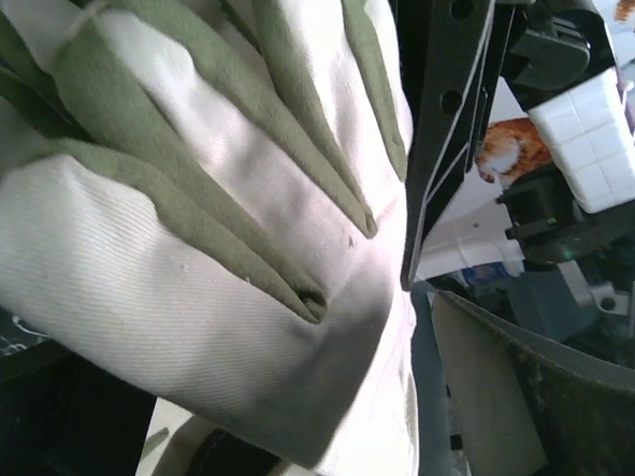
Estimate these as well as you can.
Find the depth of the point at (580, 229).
Around 41.4 cm
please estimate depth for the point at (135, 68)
Around 7.9 cm
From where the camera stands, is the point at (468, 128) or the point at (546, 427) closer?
The point at (546, 427)
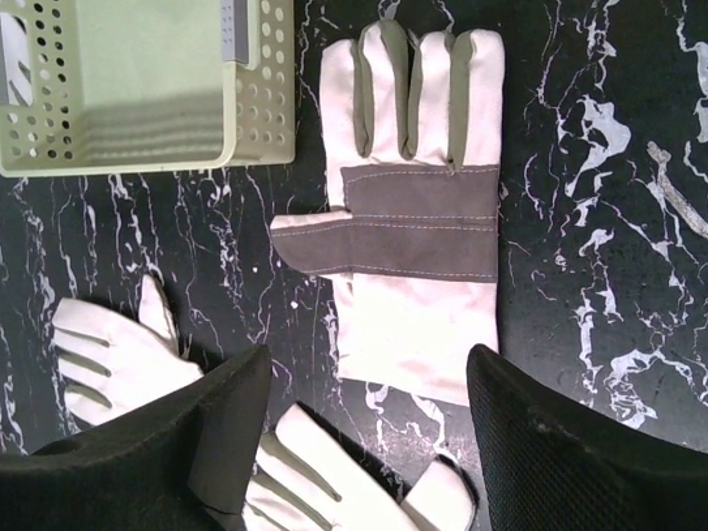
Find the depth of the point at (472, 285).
Around 33.4 cm
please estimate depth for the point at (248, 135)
Around 35.5 cm
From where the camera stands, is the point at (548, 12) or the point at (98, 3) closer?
The point at (548, 12)
